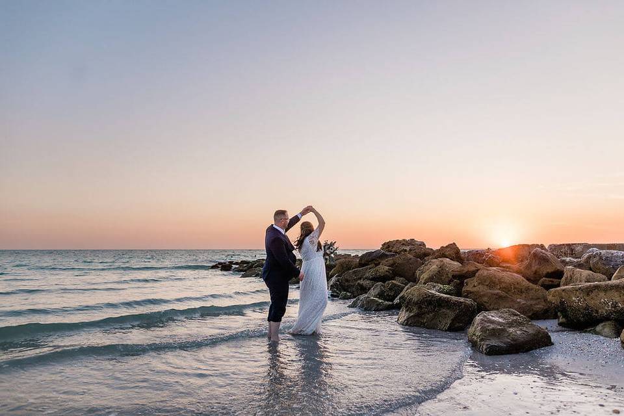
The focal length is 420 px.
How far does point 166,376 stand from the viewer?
20.8 feet

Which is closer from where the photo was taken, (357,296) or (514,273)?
(514,273)

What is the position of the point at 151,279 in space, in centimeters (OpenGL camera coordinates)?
(-1056, -469, -2791)

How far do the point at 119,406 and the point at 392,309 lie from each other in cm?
931

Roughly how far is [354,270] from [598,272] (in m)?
8.95

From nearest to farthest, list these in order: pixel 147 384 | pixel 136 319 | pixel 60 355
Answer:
pixel 147 384 < pixel 60 355 < pixel 136 319

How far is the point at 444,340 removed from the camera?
8.45m

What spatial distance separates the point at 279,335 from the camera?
29.8 ft

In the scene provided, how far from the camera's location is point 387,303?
13.1 metres

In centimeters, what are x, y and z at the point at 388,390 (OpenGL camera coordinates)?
(97, -232, -538)

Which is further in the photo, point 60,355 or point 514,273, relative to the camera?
point 514,273

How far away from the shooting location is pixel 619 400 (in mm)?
4723

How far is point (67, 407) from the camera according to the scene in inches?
198

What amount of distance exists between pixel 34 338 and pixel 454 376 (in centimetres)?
885

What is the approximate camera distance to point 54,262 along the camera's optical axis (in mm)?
52906

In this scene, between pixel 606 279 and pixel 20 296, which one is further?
pixel 20 296

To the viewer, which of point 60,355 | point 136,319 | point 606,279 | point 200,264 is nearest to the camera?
point 60,355

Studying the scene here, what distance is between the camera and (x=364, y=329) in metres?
9.91

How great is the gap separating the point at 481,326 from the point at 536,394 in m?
2.59

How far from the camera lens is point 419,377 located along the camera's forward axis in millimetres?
5992

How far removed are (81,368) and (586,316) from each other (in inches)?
358

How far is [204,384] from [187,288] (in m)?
17.7

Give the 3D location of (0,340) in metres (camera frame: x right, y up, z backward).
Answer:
(-6.72, -2.86, -9.12)
